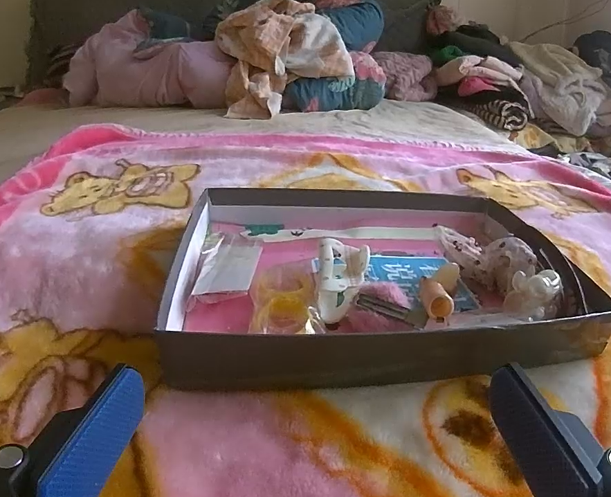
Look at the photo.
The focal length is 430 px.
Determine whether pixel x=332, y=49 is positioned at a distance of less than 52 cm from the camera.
No.

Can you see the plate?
No.

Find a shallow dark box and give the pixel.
x=384, y=358

